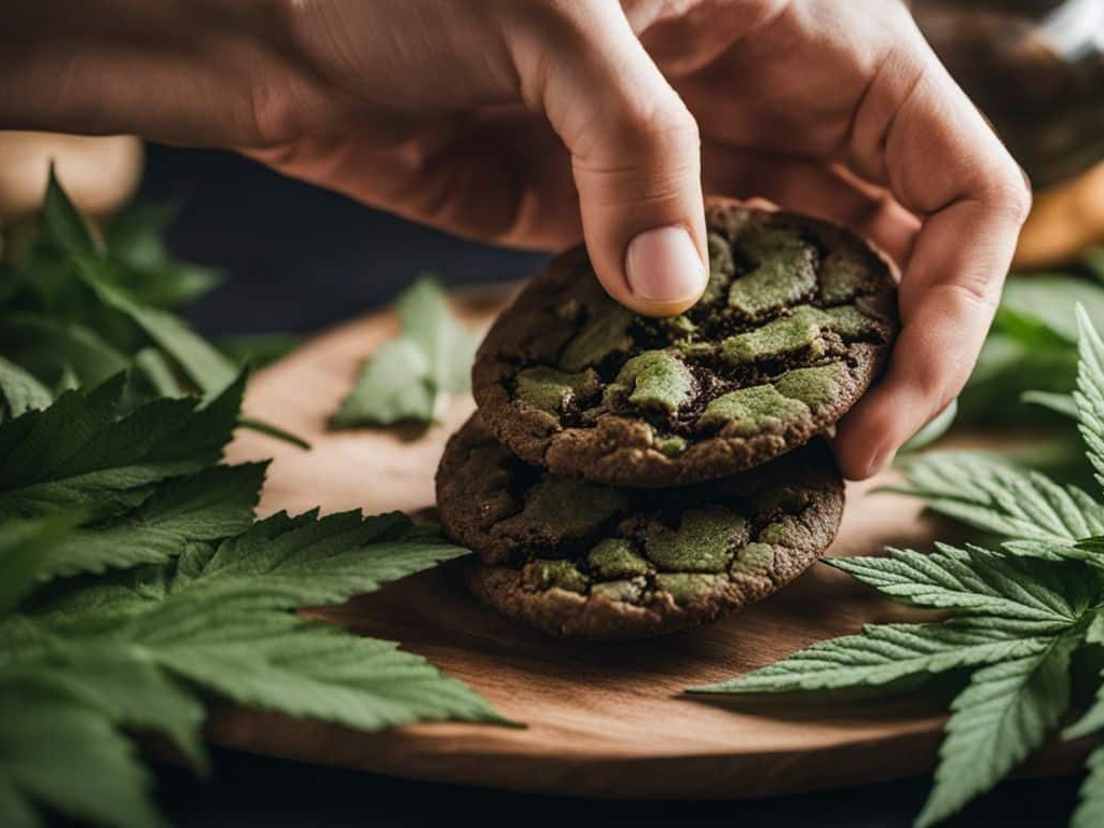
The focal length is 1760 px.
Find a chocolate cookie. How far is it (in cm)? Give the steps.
Location: (693, 360)
Edges: (485, 415), (894, 302)
Span in the image = sqrt((894 - 485)^2 + (415 - 302)^2) = 424 px
True span: about 7.8 cm
Depth = focal length * true span / span in the image = 1760 * 7.8 / 424 = 32.4 cm
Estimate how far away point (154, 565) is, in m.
0.310
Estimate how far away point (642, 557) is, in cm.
31.1
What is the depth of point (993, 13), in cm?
46.3
